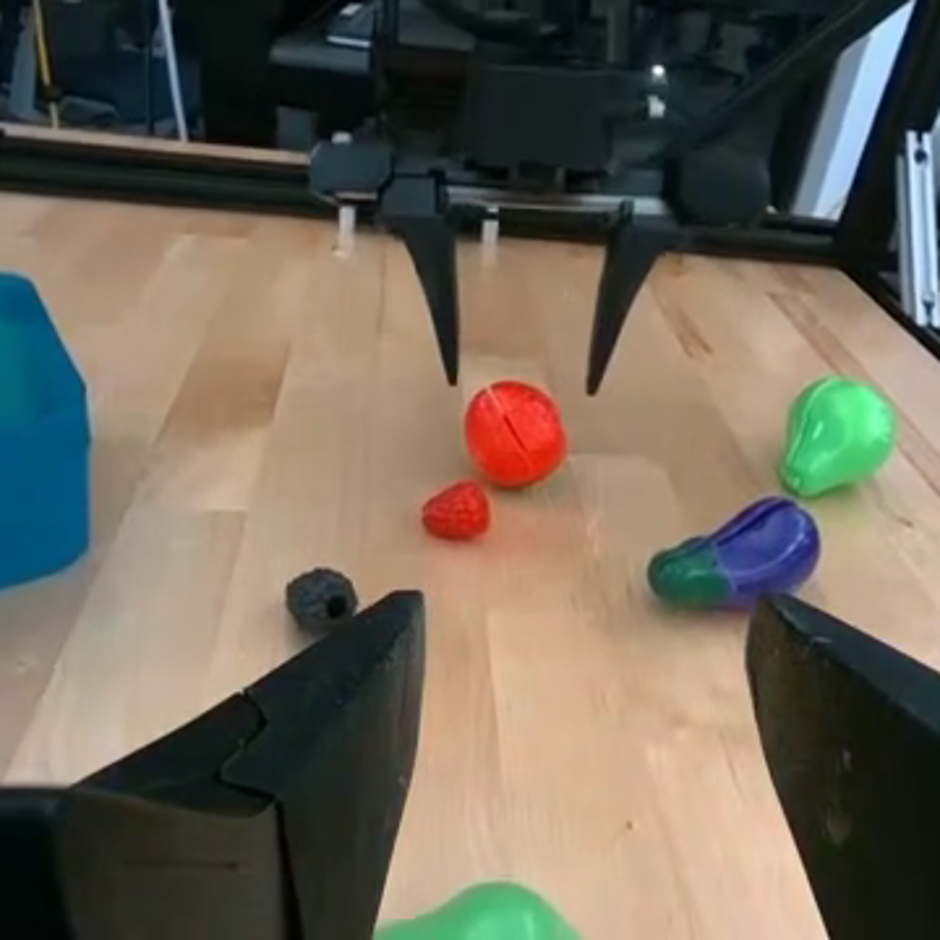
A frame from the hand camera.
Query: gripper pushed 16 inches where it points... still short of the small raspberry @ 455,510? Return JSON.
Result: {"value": false}
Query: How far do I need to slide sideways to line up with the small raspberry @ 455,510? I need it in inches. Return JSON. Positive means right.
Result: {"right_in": -1.2}
